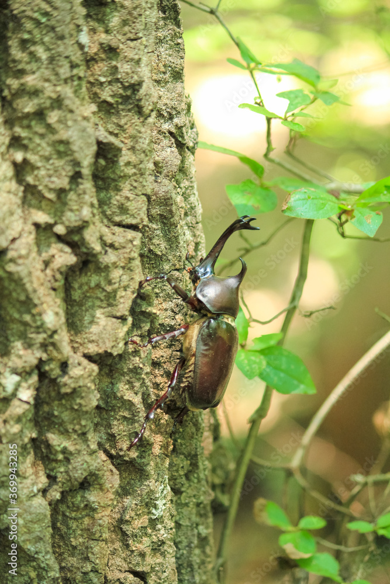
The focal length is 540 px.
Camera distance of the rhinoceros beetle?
6.7 inches.

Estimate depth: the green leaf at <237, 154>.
7.2 inches.

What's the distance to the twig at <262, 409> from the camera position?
8.3 inches.

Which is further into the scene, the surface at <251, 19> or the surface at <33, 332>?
The surface at <251, 19>.

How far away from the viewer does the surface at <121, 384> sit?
5.9 inches.

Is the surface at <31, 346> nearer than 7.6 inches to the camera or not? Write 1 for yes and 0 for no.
1

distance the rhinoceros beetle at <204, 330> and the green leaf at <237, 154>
2.4 inches.

